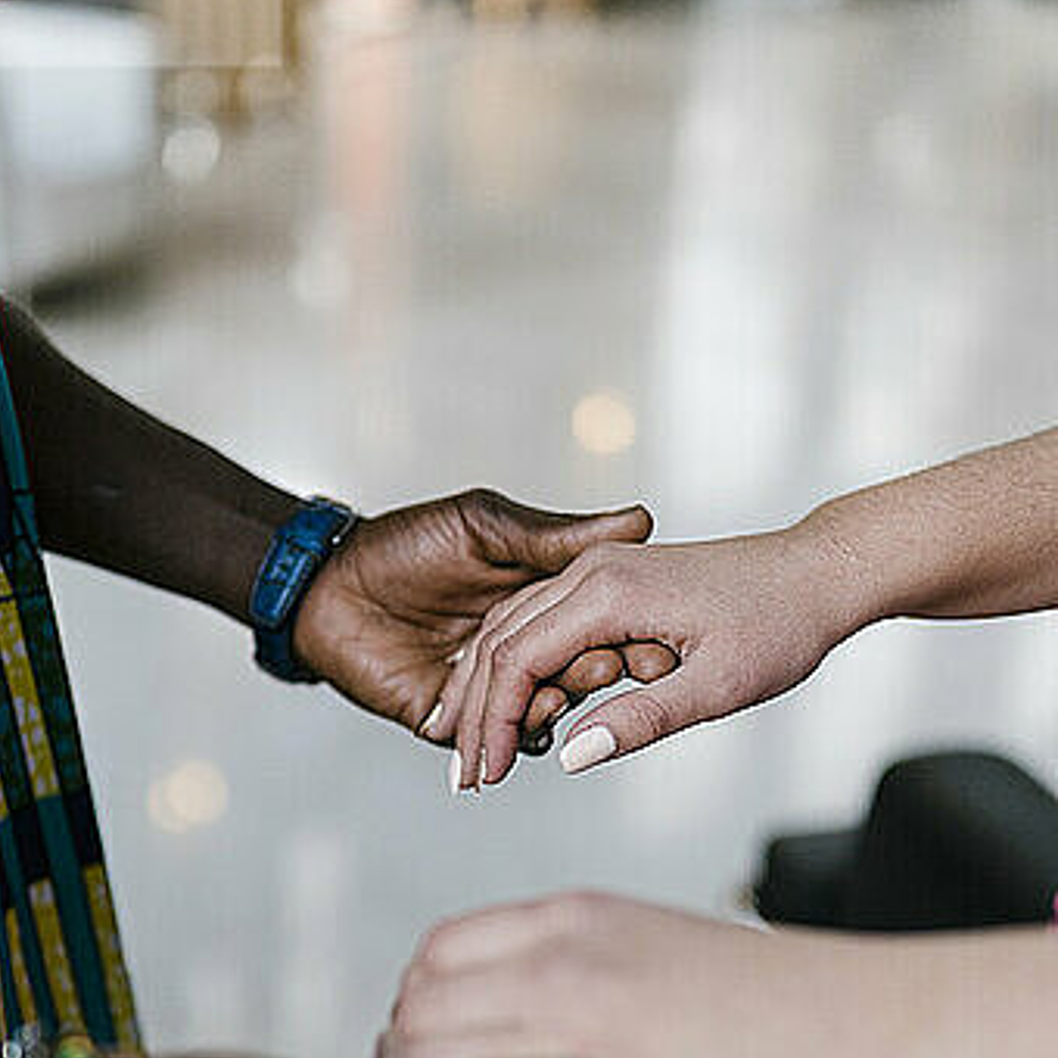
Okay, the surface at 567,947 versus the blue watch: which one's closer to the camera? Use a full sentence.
Of the surface at 567,947 and the blue watch, nearest the camera position is the surface at 567,947.
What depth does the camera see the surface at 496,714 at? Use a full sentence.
The surface at 496,714 is at a depth of 1.048 m.
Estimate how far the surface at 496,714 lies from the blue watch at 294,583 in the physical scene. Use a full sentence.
The surface at 496,714 lies at a distance from the blue watch at 294,583 of about 0.098 m.
